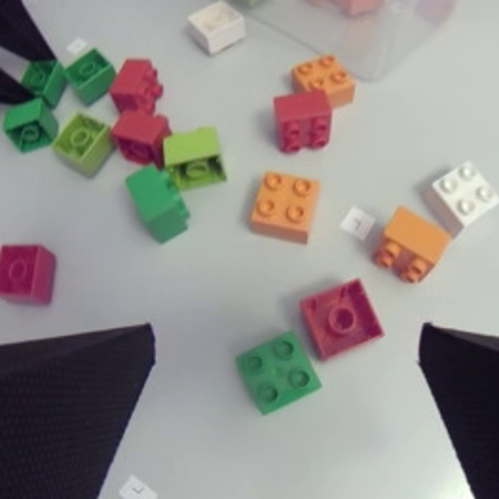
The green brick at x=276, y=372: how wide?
3 cm
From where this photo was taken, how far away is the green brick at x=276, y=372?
19 cm
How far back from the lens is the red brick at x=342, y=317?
21 cm
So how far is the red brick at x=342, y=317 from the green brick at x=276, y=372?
4 cm
